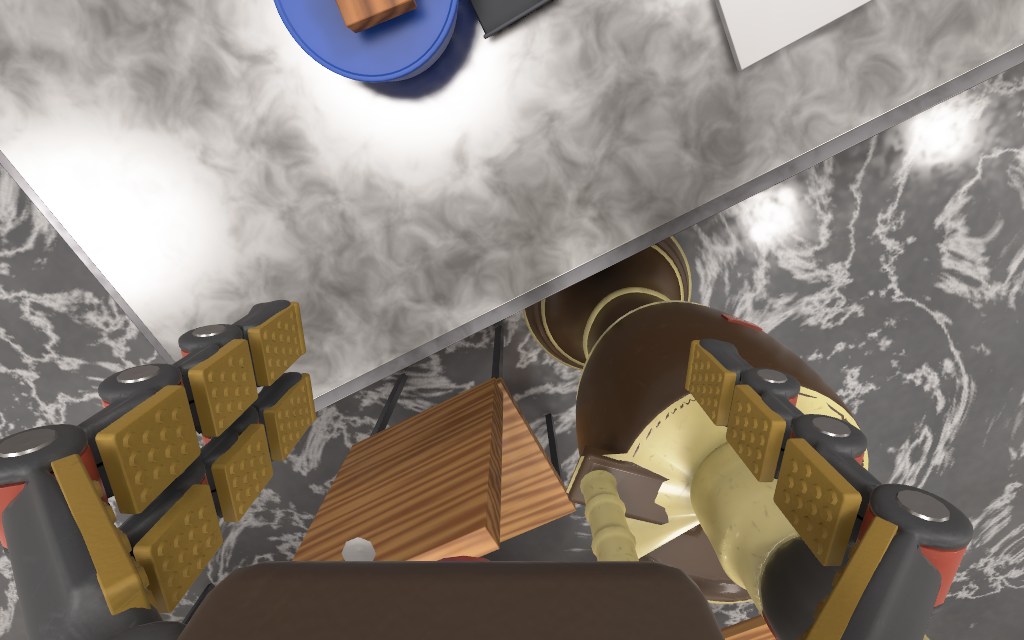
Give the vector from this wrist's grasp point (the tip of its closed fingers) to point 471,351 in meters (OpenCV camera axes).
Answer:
(-0.141, 0.099, 1.597)

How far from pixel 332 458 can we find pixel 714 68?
182.3 centimetres

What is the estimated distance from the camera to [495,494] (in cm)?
87.7

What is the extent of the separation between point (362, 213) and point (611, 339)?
45.4 cm

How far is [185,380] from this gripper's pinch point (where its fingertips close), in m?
0.090

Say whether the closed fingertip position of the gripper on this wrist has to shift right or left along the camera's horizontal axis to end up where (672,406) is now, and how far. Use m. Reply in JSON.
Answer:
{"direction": "right", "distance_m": 0.208}

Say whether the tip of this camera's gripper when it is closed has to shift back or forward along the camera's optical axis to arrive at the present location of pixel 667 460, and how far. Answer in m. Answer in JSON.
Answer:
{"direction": "forward", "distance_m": 0.471}

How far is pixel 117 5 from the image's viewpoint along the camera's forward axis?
1.991ft

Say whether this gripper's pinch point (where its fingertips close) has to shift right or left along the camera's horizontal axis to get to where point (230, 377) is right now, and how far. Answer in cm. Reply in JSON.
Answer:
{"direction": "left", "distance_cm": 6.6}

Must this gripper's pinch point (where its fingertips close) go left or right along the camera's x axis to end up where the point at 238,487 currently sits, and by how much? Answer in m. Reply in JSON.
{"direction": "left", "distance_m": 0.066}

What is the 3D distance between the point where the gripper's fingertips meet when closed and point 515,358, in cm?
161.2

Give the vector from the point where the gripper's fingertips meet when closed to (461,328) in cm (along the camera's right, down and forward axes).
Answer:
(-7.6, -0.1, 61.6)

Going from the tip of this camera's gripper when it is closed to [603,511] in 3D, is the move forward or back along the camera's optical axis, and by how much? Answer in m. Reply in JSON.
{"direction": "forward", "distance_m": 0.405}

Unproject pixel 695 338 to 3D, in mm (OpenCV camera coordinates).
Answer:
(262, 26, 698)

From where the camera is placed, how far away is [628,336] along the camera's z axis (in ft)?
2.627

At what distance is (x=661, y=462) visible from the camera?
64.1 centimetres

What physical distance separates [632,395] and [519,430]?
670 mm

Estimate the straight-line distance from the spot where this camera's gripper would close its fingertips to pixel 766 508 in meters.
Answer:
0.508

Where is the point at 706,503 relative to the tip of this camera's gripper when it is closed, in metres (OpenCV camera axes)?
(0.241, 0.208, 0.427)

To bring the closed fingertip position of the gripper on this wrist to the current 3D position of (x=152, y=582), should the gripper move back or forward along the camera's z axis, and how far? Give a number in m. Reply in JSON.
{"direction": "back", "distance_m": 0.069}
